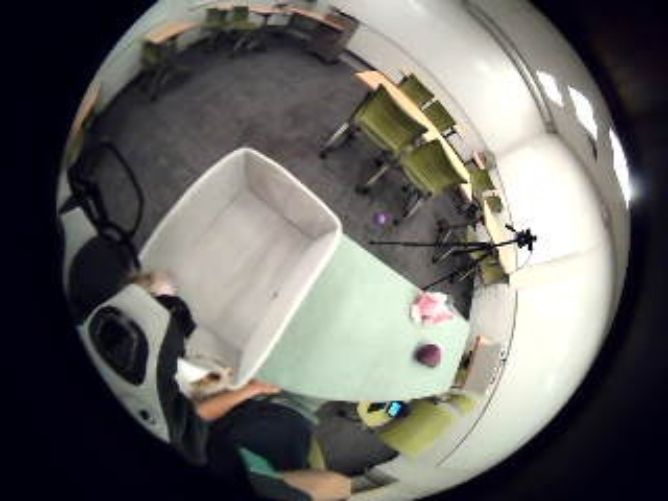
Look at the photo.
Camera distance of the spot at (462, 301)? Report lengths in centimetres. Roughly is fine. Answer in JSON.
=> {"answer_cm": 194}
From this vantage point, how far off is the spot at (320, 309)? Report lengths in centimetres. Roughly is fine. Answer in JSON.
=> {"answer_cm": 39}
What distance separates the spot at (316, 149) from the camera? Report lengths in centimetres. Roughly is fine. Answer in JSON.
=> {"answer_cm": 145}
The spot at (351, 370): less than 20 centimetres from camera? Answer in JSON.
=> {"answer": false}
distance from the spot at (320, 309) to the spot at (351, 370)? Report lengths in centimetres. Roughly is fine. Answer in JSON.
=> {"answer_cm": 22}
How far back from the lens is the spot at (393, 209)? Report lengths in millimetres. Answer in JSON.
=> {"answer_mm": 1685}
